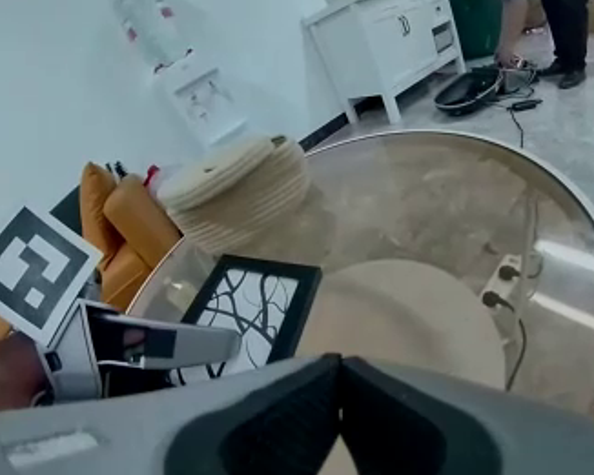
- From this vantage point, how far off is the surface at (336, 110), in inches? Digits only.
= 74.9
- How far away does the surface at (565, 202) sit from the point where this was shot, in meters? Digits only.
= 0.188
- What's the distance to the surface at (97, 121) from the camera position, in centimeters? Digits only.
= 126.7
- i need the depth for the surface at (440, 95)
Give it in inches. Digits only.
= 55.3
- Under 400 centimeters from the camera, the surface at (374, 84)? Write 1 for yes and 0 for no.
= 1
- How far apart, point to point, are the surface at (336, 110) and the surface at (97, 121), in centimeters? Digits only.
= 154.1
